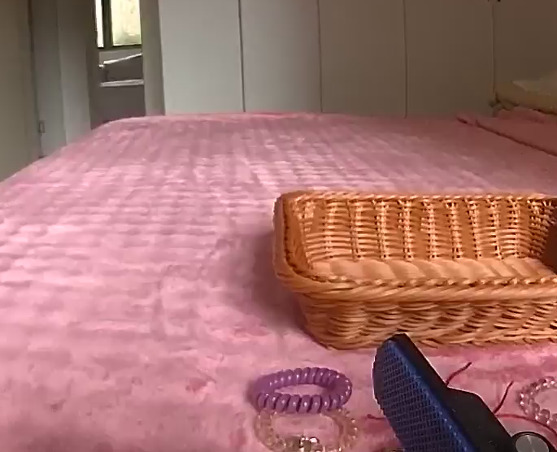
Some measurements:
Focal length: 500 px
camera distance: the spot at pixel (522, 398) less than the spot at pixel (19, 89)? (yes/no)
yes

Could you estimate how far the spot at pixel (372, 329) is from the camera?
roughly 12.3 inches

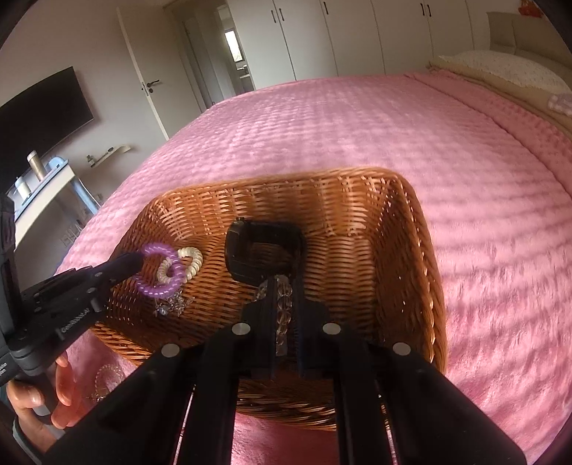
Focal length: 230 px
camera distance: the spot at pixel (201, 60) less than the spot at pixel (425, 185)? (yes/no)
no

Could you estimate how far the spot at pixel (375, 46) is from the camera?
roughly 49.9 inches

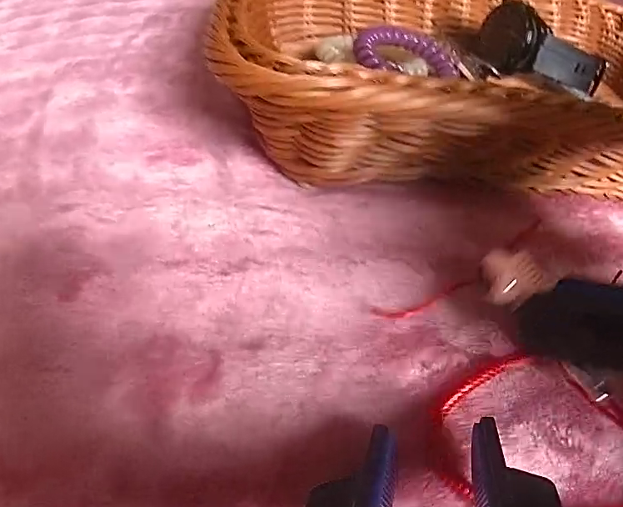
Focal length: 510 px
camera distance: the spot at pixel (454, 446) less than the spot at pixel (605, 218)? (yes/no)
yes

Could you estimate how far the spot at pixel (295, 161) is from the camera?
roughly 7.5 inches

